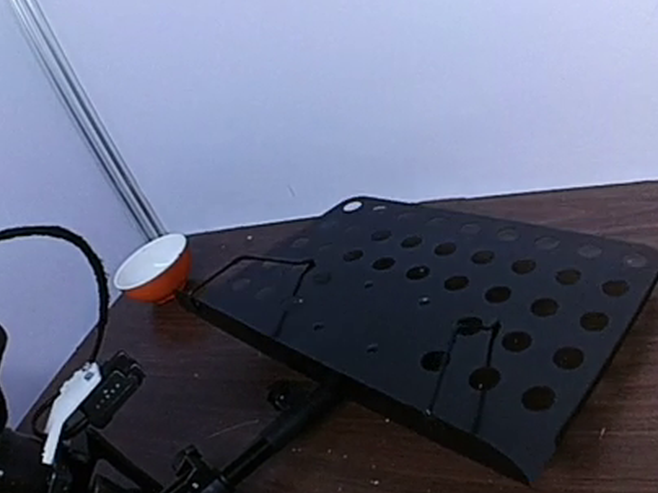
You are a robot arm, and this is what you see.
### Ranking point (12, 132) and point (355, 90) by distance from the camera, which comes out farther?
point (12, 132)

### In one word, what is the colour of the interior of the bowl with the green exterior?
White (the exterior is orange)

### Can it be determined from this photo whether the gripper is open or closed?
No, it is not clear

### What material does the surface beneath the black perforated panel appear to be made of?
Wood or wood-effect laminate

### Please tell me whether point (274, 207) or point (279, 467) is farther from the camera.
point (274, 207)

### Out of point (489, 332) and the spot at pixel (59, 59), which one is the farther away?
spot at pixel (59, 59)

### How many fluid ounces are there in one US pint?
16 fluid ounces

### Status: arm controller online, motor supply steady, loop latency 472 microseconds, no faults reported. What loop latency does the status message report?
472 microseconds

